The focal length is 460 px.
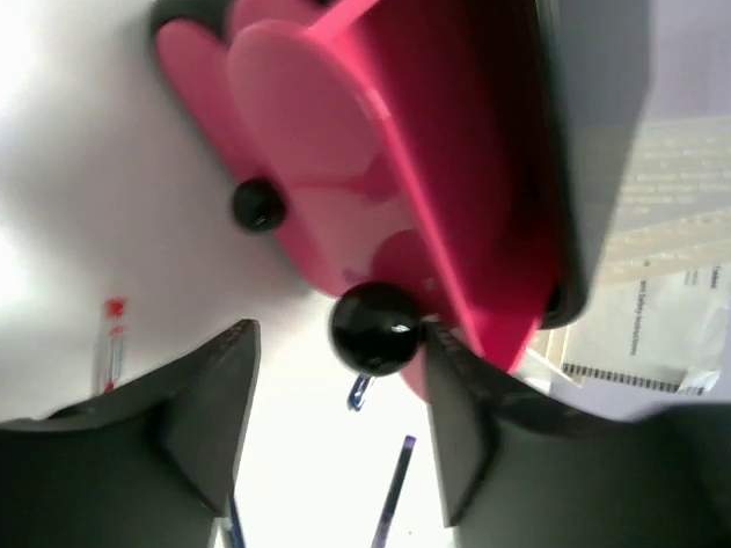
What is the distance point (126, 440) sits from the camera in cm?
6.4

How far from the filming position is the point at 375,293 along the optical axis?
14.2 cm

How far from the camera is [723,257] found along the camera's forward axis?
0.517 meters

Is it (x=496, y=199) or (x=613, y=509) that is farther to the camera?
(x=496, y=199)

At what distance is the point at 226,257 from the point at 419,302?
0.162 metres

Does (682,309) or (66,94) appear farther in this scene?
(682,309)

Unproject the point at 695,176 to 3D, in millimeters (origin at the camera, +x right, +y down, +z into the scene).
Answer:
(311, -92, 433)

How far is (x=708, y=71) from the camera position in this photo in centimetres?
52.0

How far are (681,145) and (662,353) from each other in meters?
0.291

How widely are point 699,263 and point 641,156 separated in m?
0.162

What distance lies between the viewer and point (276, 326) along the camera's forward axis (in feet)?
1.005

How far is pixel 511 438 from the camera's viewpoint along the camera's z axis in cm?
6.1

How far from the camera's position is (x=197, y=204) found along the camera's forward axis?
0.823 feet

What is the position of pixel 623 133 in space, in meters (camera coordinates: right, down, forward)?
(0.133, -0.072, 0.236)

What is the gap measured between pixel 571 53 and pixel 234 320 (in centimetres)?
22.1

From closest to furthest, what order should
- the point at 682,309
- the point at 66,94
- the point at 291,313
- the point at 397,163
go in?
1. the point at 397,163
2. the point at 66,94
3. the point at 291,313
4. the point at 682,309

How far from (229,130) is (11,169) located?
0.315 feet

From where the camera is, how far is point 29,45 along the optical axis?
183mm

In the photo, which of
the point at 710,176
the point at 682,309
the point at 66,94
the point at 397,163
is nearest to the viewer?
the point at 397,163

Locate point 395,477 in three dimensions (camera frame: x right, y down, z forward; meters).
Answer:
(0.030, 0.203, 0.448)

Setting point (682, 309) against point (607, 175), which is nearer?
point (607, 175)

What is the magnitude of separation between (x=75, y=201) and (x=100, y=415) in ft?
0.549

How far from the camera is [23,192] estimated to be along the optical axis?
0.186m
